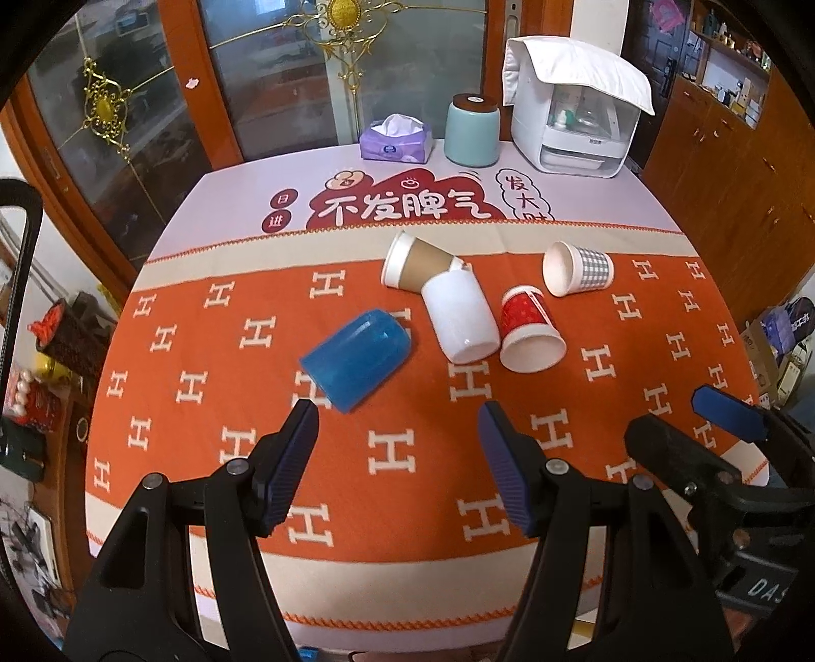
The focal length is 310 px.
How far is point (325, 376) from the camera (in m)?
0.291
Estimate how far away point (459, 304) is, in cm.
33.1
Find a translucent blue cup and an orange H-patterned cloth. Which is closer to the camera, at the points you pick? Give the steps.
Translucent blue cup: at (352, 361), depth ≈ 30.3 cm
Orange H-patterned cloth: at (397, 539), depth ≈ 25.3 cm
Compare the depths: 25.3 < 30.3
Closer: orange H-patterned cloth
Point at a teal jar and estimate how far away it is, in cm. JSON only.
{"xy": [473, 118], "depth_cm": 48.1}
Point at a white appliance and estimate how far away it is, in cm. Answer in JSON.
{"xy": [578, 100], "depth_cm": 42.9}
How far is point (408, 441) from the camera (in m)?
0.308
